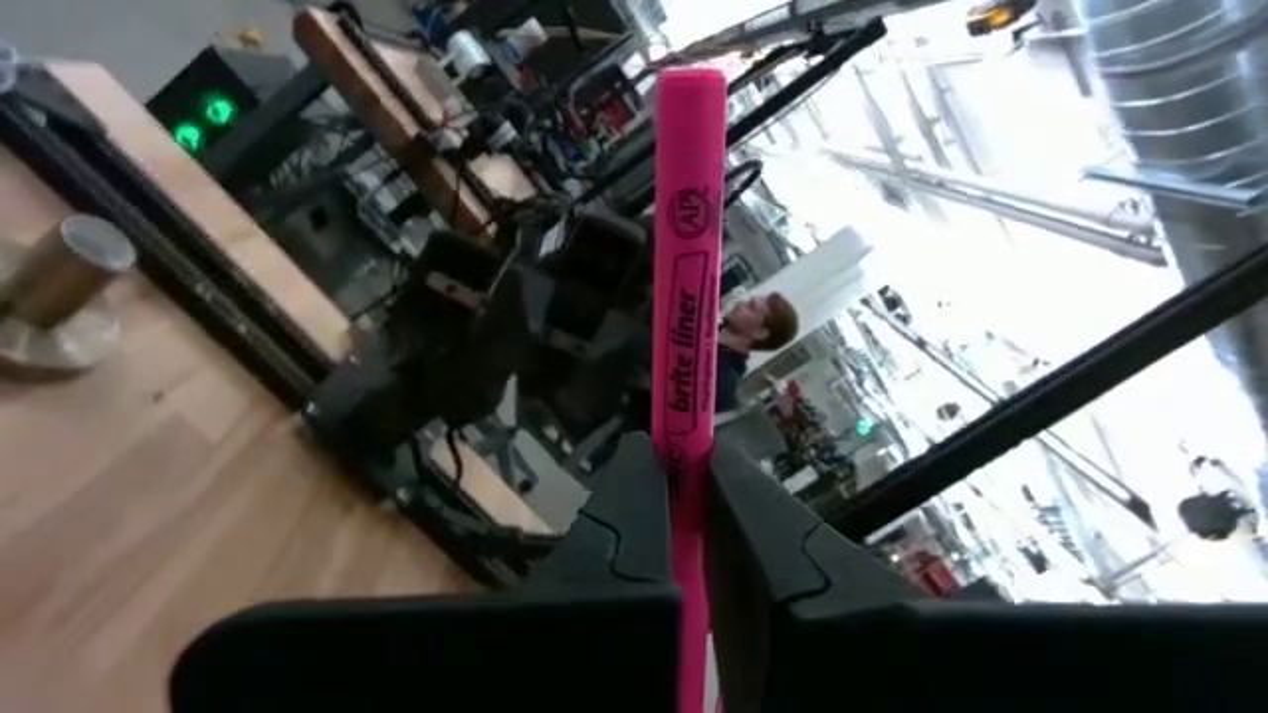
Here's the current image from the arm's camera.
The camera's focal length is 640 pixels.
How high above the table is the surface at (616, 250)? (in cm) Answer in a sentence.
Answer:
Its height is 31.6 centimeters.
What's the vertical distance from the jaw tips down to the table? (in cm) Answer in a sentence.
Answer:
The tips are 33.7 centimeters up.
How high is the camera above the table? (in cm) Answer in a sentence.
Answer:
It's 35.9 centimeters up.
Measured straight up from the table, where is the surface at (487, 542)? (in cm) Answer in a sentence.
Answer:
It's 3.5 centimeters up.
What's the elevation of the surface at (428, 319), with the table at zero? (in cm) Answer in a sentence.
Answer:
Its height is 20.0 centimeters.
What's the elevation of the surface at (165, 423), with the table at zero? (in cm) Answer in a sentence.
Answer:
Its height is 0.0 centimeters.
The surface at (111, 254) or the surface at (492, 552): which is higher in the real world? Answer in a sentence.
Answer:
The surface at (111, 254) is higher.
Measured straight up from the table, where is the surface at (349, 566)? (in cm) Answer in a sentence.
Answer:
It's 0.0 centimeters up.
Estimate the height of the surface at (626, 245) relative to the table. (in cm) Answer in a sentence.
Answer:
Its height is 32.3 centimeters.
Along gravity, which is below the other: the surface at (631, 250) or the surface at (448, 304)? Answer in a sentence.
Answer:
The surface at (448, 304) is lower.
